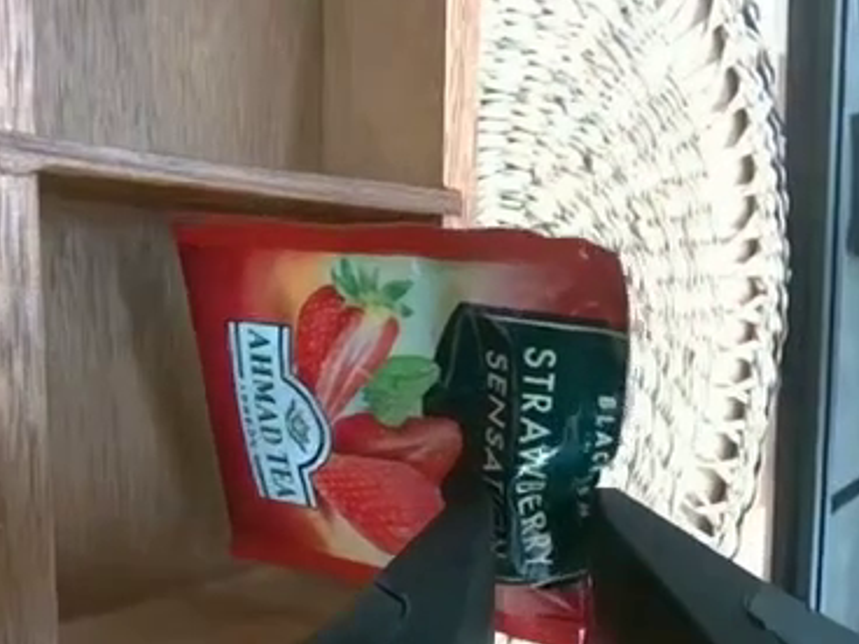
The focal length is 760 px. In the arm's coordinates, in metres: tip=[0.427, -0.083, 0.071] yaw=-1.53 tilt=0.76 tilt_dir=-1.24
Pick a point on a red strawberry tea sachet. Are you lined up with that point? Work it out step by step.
Red strawberry tea sachet: at (386, 402)
Where the gripper would land if lowered straight down: (542, 511)
Error right in the image ~ -0.014 m
Error up in the image ~ 0.015 m
Image right, in the arm's axes = (cos(yaw), sin(yaw)) = (cos(-1.53), sin(-1.53)) = (0.041, -0.999)
Image up, in the arm's axes = (-sin(yaw), cos(yaw)) = (0.999, 0.041)
Move = error right * image right + error up * image up = -0.014 * (0.041, -0.999) + 0.015 * (0.999, 0.041) = (0.014, 0.015) m
Goal = tip + move = (0.427, -0.083) + (0.014, 0.015) = (0.441, -0.068) m
Distance to move = sqrt(0.014**2 + 0.015**2) = 0.021 m
Lined up (within 0.02 m)? 0.021 >= 0.02, so no
